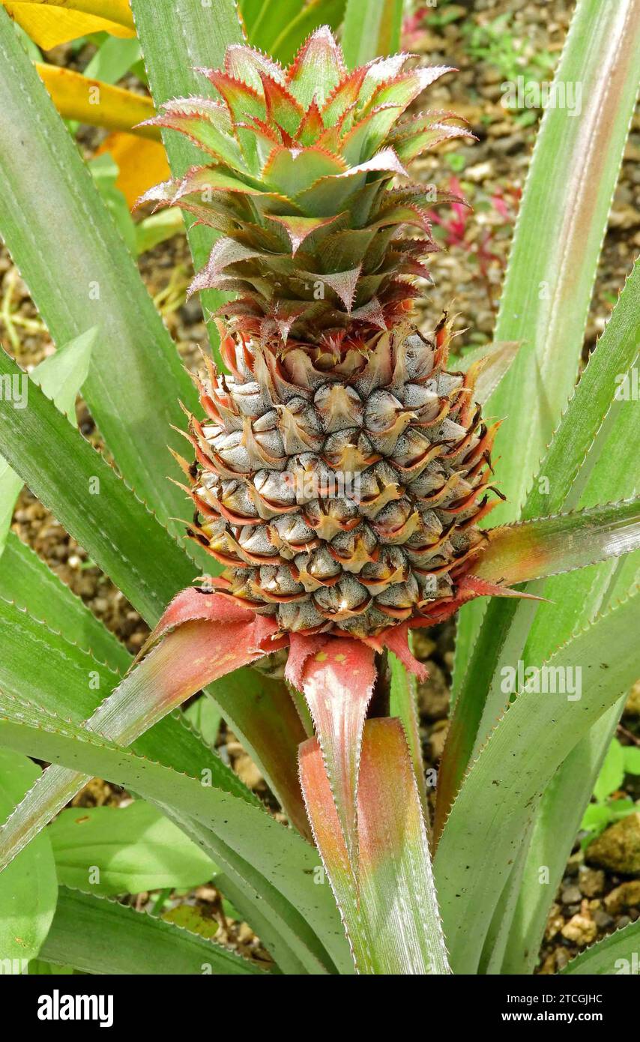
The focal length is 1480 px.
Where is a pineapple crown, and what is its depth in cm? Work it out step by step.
Pixel: (309, 192)
Edges: (306, 42), (321, 345)
Size in pixels = √((321 − 306)² + (345 − 42)²) = 303 px
Real size ≈ 11.2 cm
Distance from the camera = focal length × real size / size in pixels = 1480 × 11.2 / 303 = 54.7 cm
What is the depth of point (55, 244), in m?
0.658
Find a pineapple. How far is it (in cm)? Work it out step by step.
Pixel: (327, 348)
Edges: (311, 35), (357, 636)
Size in pixels = √((357 − 311)² + (636 − 35)²) = 603 px
Real size ≈ 22.8 cm
Distance from the camera = focal length × real size / size in pixels = 1480 × 22.8 / 603 = 56.0 cm
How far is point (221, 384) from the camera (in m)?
0.588
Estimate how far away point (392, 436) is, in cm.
55.6
